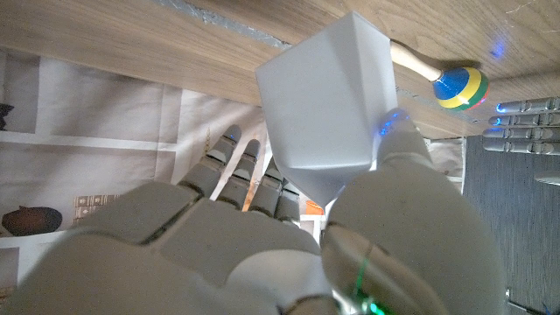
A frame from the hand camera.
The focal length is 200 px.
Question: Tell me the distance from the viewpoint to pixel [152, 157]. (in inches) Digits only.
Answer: 16.3

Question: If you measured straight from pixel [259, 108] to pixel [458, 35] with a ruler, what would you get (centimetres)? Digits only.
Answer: 39.1

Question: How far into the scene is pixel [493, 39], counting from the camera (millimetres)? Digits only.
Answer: 230

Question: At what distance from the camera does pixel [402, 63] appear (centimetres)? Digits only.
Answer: 26.0

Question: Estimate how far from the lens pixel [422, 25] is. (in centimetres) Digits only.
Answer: 21.6

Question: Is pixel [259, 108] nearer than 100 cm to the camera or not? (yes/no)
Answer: yes

